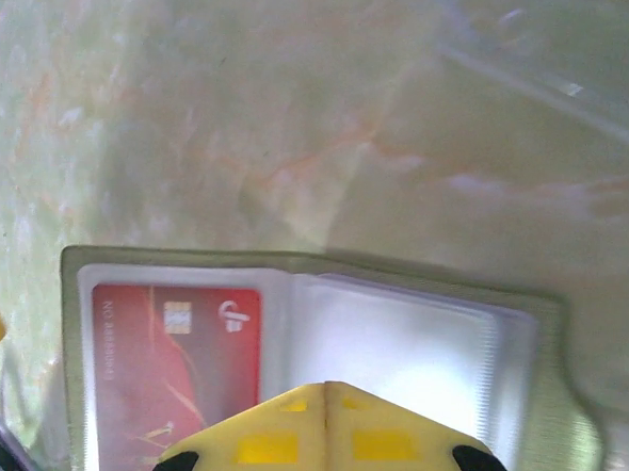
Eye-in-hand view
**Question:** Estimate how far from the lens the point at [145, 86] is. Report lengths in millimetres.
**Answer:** 197 mm.

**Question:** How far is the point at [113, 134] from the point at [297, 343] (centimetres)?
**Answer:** 15.2 cm.

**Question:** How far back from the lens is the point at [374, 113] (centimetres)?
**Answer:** 12.8 cm.

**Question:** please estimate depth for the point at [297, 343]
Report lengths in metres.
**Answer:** 0.148 m.

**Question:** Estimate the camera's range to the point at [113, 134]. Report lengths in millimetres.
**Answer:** 217 mm.

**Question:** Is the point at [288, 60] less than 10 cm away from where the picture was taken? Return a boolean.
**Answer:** False

